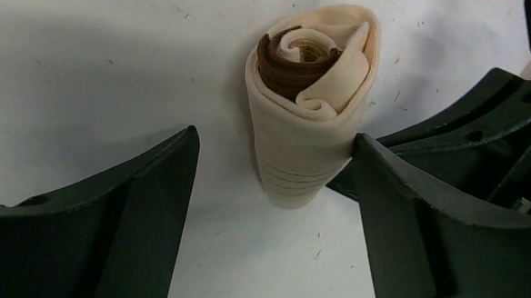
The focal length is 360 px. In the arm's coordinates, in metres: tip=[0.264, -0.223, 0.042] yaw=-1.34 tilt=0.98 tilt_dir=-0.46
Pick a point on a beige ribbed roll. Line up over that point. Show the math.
Beige ribbed roll: at (310, 72)
Spot straight below the gripper: (275, 139)
Offset right in the image ≈ 0.007 m
Offset up in the image ≈ 0.028 m
Image right, in the arm's axes = (cos(yaw), sin(yaw)) = (cos(-1.34), sin(-1.34)) = (0.229, -0.973)
Image up, in the arm's axes = (-sin(yaw), cos(yaw)) = (0.973, 0.229)
Move = offset right * image right + offset up * image up = 0.007 * (0.229, -0.973) + 0.028 * (0.973, 0.229) = (0.029, 0.000) m
New position = tip + move = (0.264, -0.223) + (0.029, 0.000) = (0.293, -0.223) m
Length of the move = sqrt(0.029^2 + 0.000^2) = 0.029 m
Lined up before the move (within 0.02 m)? 0.029 >= 0.02, so no
